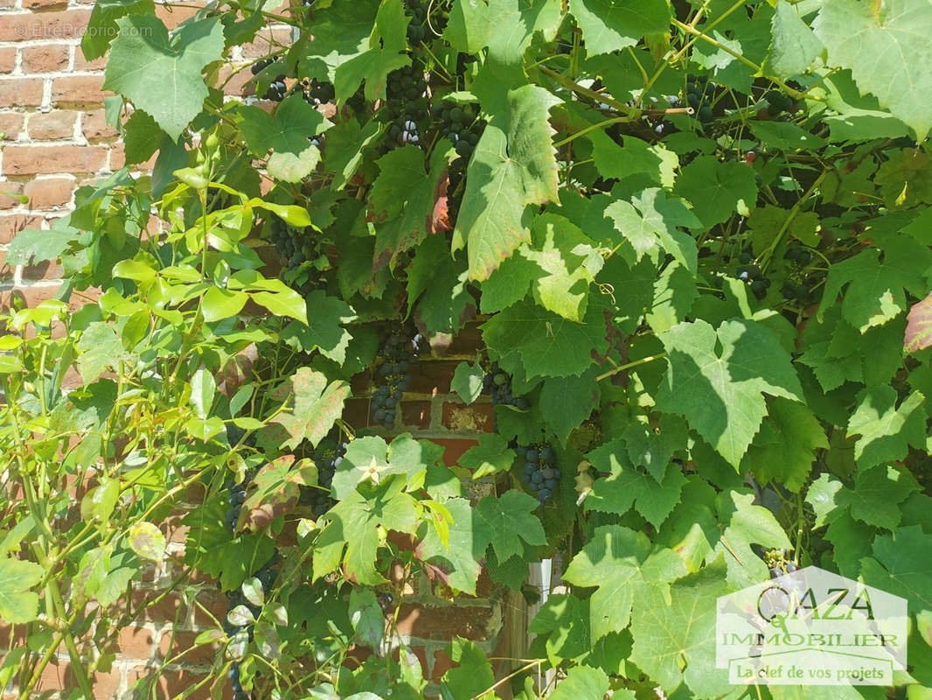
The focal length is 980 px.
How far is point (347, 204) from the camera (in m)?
1.732
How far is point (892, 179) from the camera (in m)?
1.600
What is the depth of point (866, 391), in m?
1.535
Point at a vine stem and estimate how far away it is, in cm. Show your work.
Pixel: (629, 366)
Opposite edges: (595, 378), (665, 353)
Apparent span = √((665 - 595)² + (378 - 353)²) = 74 px
Real span ≈ 11.9 cm
Depth = focal length · real span / apparent span = 980 · 11.9 / 74 = 157.6 cm
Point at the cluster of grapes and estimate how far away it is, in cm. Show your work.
Pixel: (394, 373)
Opposite edges: (380, 424), (406, 329)
Apparent span = √((406 - 380)² + (424 - 329)²) = 98 px
Real span ≈ 17.7 cm
Depth = focal length · real span / apparent span = 980 · 17.7 / 98 = 177.0 cm
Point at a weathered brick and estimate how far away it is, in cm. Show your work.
Pixel: (79, 91)
Opposite edges: (52, 91), (112, 93)
Apparent span = √((112 - 52)² + (93 - 91)²) = 60 px
Real span ≈ 12.6 cm
Depth = focal length · real span / apparent span = 980 · 12.6 / 60 = 205.8 cm
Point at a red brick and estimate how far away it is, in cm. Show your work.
Pixel: (446, 621)
Opposite edges: (398, 619), (496, 624)
Apparent span = √((496 - 398)² + (624 - 619)²) = 98 px
Real span ≈ 18.0 cm
Depth = focal length · real span / apparent span = 980 · 18.0 / 98 = 180.0 cm
